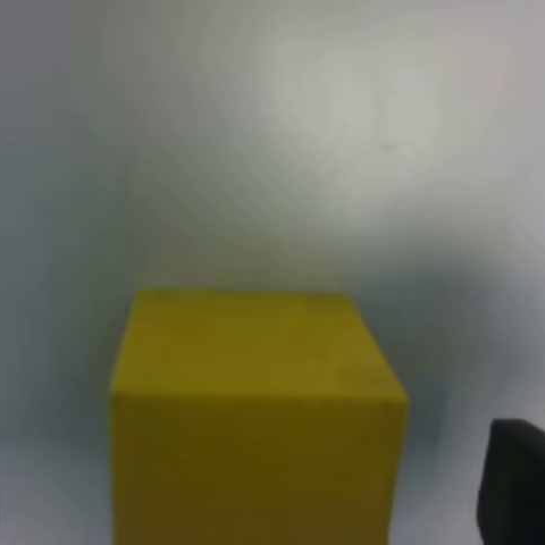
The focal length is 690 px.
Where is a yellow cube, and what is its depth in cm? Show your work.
Pixel: (256, 414)
Endpoints: (110, 417), (405, 417)
Apparent span = 405 - 110 = 295 px
Real span ≈ 4.1 cm
Distance from the camera = focal length * real span / apparent span = 690 * 4.1 / 295 = 9.6 cm
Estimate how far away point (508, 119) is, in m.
0.117
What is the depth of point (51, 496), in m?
0.144
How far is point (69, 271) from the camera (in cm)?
12.5
